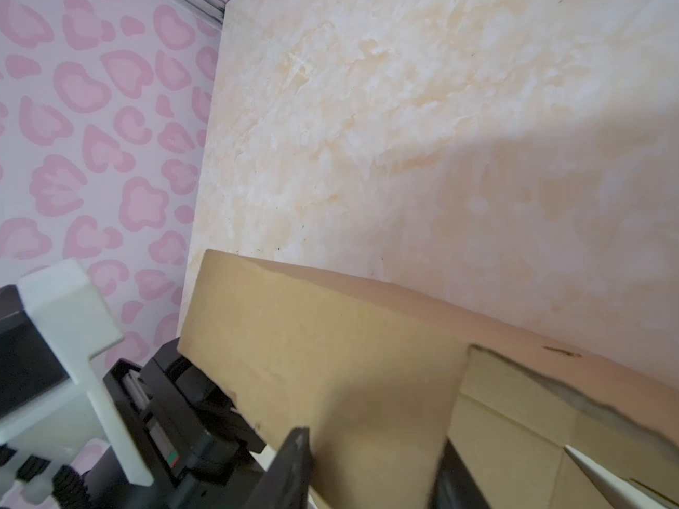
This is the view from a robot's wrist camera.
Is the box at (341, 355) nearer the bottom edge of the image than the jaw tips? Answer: No.
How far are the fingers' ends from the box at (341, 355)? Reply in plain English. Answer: Straight-line range from the fingertips to the box at (341, 355): 0.9 inches.
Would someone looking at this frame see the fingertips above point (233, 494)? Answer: Yes.
